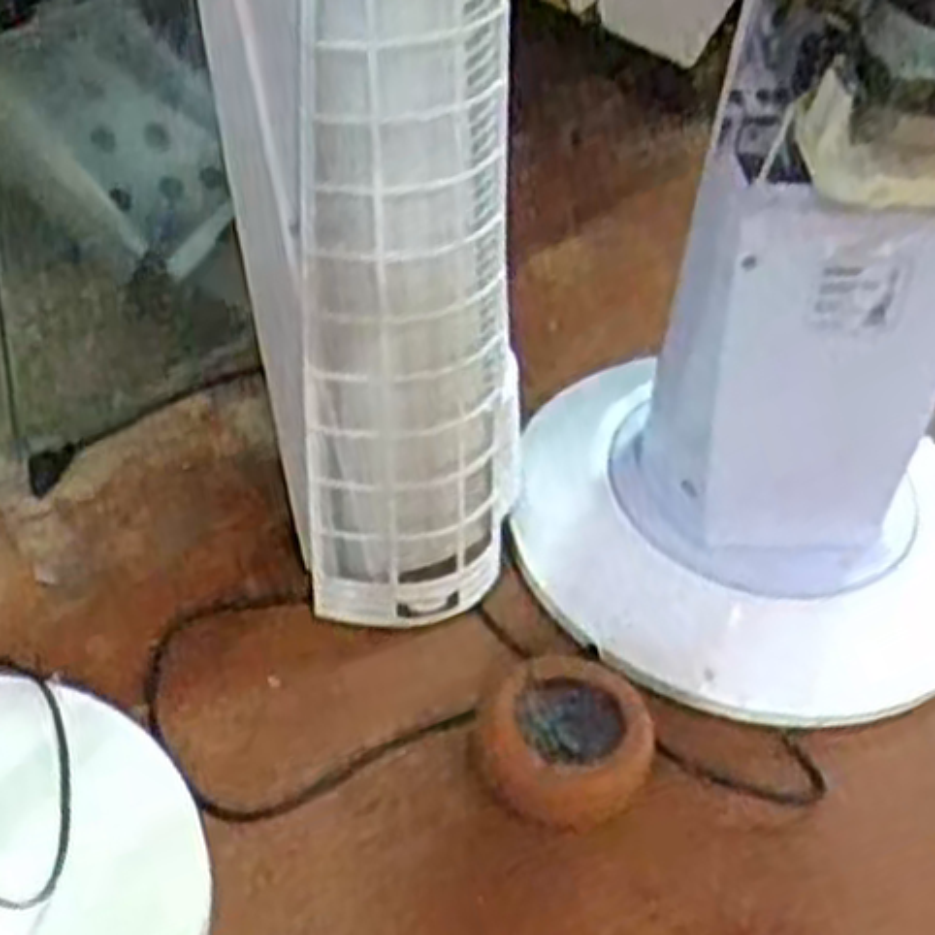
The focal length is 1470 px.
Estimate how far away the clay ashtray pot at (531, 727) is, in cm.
90.8
